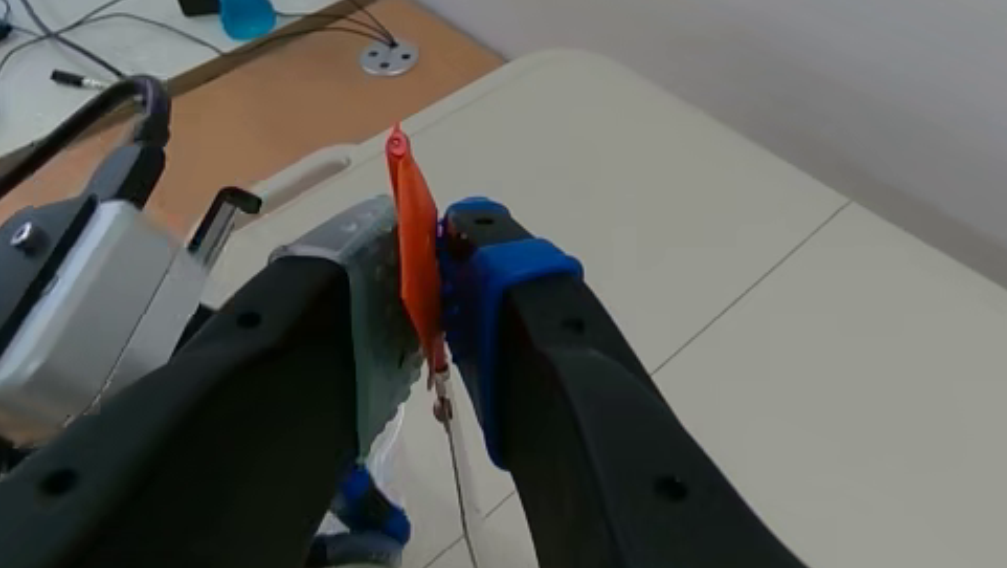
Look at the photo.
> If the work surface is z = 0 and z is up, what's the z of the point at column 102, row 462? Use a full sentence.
Measured up from the work surface, the point at column 102, row 462 is at 34.2 centimetres.
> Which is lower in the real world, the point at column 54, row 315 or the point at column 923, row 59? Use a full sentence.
The one that's lower is the point at column 923, row 59.
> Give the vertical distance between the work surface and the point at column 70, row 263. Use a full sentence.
Relative to the work surface, the height of the point at column 70, row 263 is 26.7 centimetres.
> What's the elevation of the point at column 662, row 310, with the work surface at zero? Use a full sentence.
Measured up from the work surface, the point at column 662, row 310 is at 0.0 centimetres.
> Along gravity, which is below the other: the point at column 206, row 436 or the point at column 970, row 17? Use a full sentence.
Of the point at column 206, row 436 and the point at column 970, row 17, the point at column 970, row 17 is lower.
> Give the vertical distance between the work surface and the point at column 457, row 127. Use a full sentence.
The point at column 457, row 127 is 0.0 centimetres above the work surface.
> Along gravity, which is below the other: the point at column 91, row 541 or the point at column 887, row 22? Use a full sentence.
Of the point at column 91, row 541 and the point at column 887, row 22, the point at column 887, row 22 is lower.
